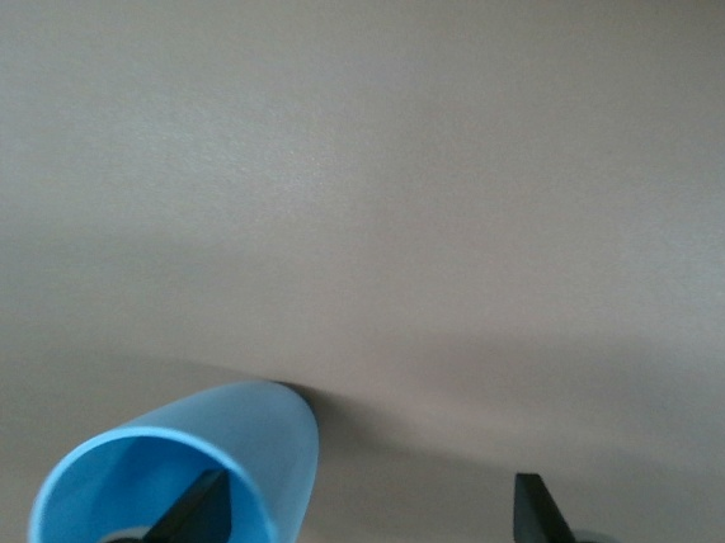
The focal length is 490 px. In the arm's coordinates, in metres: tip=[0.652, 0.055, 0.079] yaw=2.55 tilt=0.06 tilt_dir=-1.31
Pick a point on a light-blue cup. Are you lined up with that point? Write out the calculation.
Light-blue cup: pixel (122, 478)
Where the gripper would land: (394, 411)
Error right in the image ≈ -0.098 m
Error up in the image ≈ -0.006 m
Image right, in the arm's axes = (cos(yaw), sin(yaw)) = (cos(2.55), sin(2.55)) = (-0.830, 0.558)
Image up, in the arm's axes = (-sin(yaw), cos(yaw)) = (-0.558, -0.830)
Move = error right × image right + error up × image up = -0.098 × (-0.830, 0.558) + (-0.006) × (-0.558, -0.830) = (0.085, -0.050) m
Goal = tip + move = (0.652, 0.055) + (0.085, -0.050) = (0.737, 0.005) m
Length of the move = √(0.085² + (-0.050)²) = 0.099 m
Lined up (within 0.02 m)? 0.099 ≥ 0.02, so no
